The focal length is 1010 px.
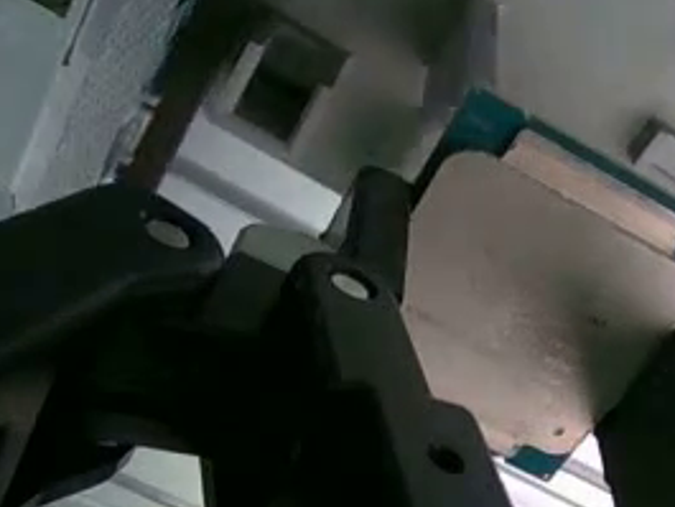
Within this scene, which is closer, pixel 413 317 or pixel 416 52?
pixel 413 317

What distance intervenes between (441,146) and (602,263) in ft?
0.090

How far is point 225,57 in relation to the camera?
361 mm

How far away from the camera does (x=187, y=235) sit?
0.360 ft

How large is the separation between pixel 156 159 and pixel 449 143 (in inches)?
9.99

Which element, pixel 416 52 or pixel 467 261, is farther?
pixel 416 52

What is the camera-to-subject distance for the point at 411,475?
7.9 centimetres

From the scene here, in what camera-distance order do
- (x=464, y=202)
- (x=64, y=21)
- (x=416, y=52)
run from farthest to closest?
(x=416, y=52) > (x=64, y=21) > (x=464, y=202)

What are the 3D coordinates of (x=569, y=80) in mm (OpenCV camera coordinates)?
(82, -61, 355)

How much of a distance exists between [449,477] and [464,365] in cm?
6.7

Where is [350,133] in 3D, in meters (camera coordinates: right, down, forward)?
(0.006, -0.043, 0.376)

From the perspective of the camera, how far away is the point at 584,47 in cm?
34.9

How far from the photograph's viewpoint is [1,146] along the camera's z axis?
8.33 inches

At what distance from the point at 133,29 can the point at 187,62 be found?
9.4cm

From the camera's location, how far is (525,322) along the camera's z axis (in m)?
0.143

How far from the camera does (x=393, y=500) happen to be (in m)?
0.077

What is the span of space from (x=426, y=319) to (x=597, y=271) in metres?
0.025

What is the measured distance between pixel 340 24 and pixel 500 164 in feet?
0.770

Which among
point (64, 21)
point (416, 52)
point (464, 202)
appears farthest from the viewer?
point (416, 52)

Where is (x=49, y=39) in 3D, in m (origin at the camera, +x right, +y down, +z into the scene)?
(-0.053, -0.040, 0.201)

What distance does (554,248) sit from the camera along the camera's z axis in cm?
13.7

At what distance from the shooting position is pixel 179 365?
0.104 m

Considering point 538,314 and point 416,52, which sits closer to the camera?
point 538,314
